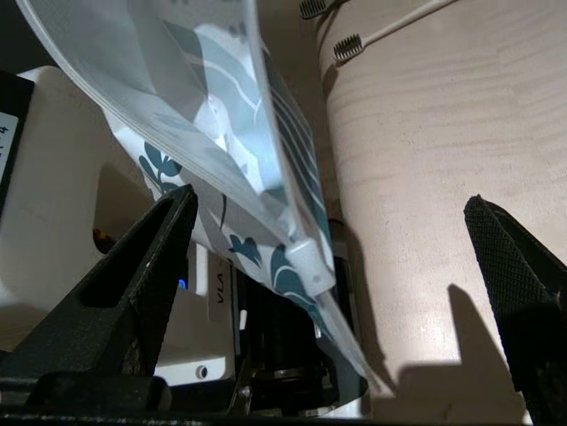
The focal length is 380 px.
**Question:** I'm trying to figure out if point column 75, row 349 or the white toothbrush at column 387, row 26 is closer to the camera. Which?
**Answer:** Point column 75, row 349.

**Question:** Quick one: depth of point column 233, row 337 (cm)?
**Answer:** ~39.1 centimetres.

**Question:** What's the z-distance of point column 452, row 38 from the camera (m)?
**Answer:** ~0.289 metres.

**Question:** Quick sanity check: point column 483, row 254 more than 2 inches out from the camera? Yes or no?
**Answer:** Yes.

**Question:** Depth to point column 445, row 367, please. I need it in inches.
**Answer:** ~8.3 inches.

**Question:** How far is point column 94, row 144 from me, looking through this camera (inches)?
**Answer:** ~9.6 inches.

